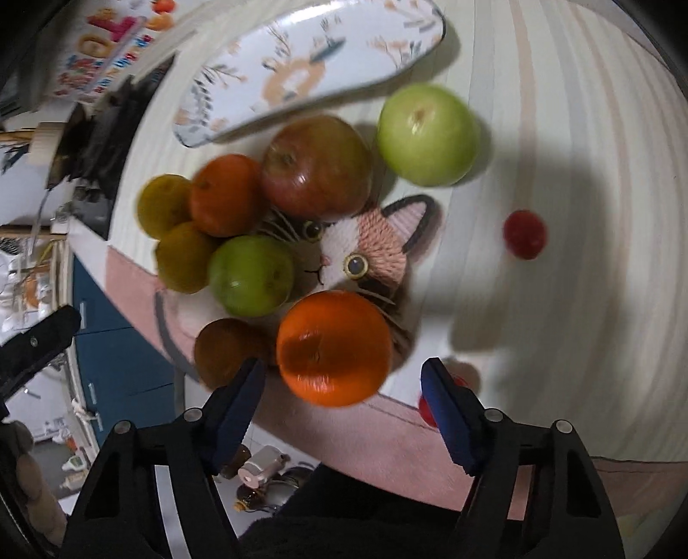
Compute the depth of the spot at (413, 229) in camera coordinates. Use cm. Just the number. 15.1
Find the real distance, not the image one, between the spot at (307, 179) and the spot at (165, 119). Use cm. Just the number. 34.7
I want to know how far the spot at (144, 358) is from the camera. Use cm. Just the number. 111.1
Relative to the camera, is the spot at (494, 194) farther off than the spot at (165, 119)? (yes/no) no
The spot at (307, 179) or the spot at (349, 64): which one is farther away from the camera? spot at (349, 64)
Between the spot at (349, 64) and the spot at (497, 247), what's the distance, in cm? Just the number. 17.6
